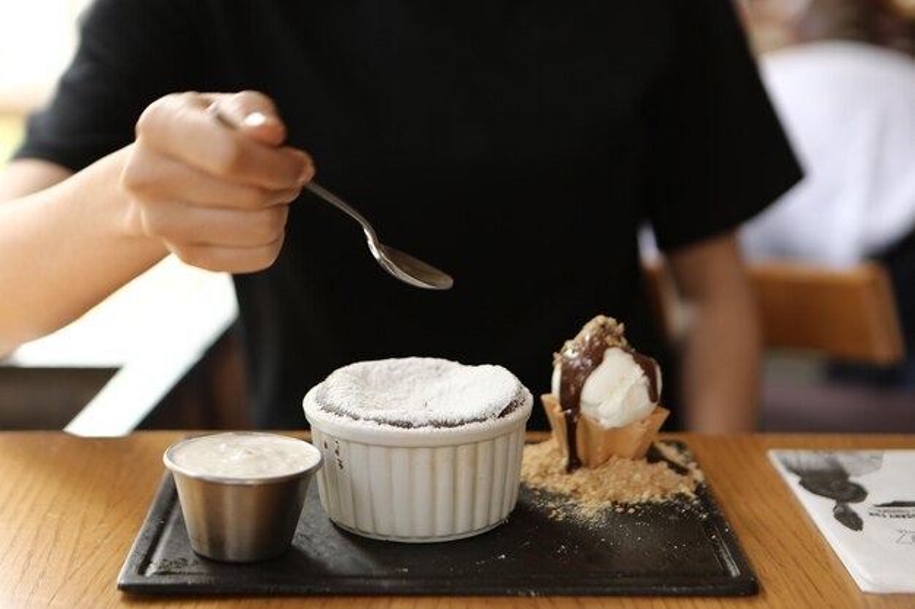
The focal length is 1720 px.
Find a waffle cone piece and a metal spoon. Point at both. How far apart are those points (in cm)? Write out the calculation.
Waffle cone piece: at (601, 435), depth ~ 74.5 cm
Metal spoon: at (376, 249), depth ~ 74.9 cm
Difference in the image plane ~ 12.7 cm
Depth difference = 74.9 - 74.5 = 0.4 cm
Straight-line distance = sqrt(difference in the image plane**2 + depth difference**2) = sqrt(12.7**2 + 0.4**2) = 12.7 cm
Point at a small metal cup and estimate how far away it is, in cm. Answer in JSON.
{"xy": [241, 507], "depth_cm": 65.4}
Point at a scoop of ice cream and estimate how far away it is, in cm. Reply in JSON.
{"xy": [605, 376], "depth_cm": 74.1}
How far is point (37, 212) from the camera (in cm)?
76.6
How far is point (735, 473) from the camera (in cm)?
76.5
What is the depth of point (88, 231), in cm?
74.8
